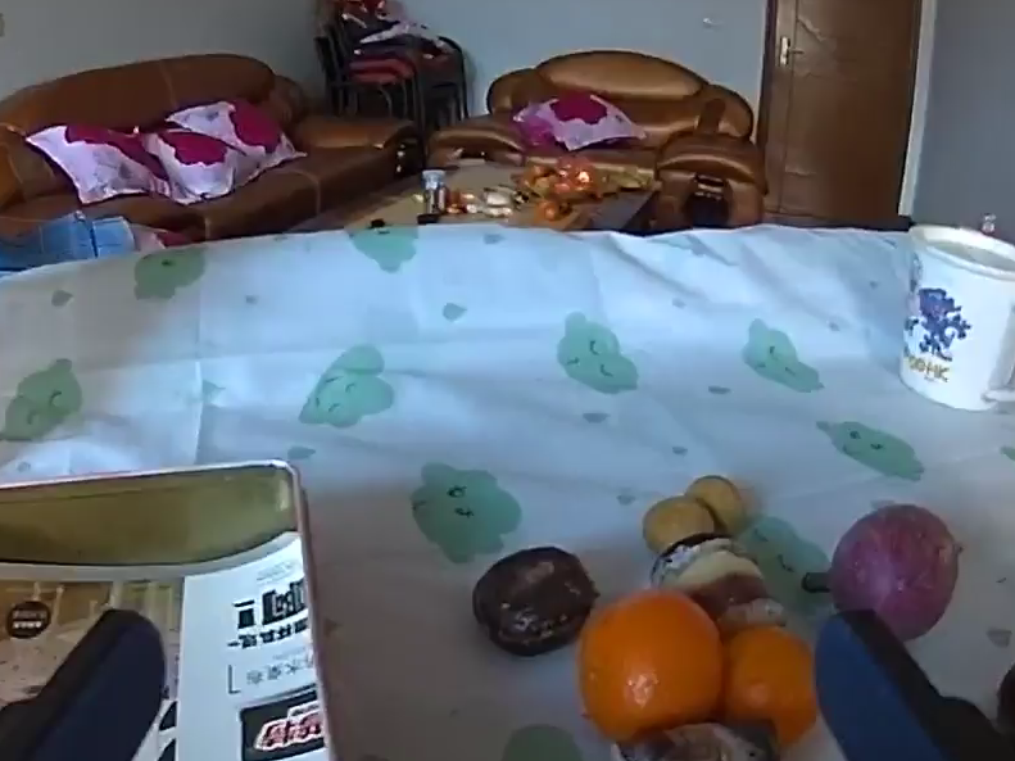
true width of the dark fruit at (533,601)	0.04 m
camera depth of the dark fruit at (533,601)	0.25 m
